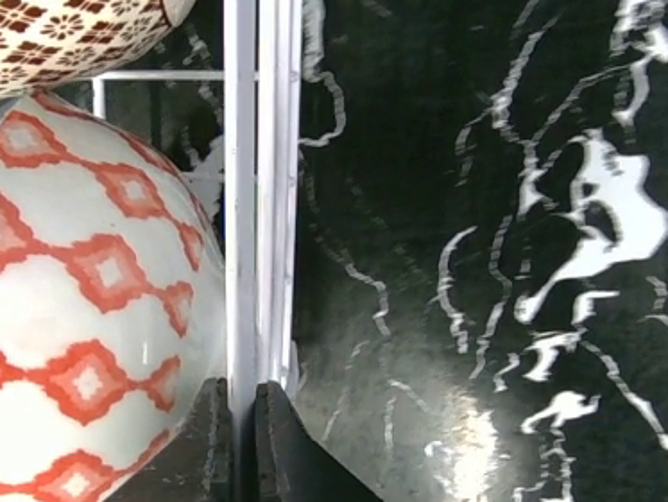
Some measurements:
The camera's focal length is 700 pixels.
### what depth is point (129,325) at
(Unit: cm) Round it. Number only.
13

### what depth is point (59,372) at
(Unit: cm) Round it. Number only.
12

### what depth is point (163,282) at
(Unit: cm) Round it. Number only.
14

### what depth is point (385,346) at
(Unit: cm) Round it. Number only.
24

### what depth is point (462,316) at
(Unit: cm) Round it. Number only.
23

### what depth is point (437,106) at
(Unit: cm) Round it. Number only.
22

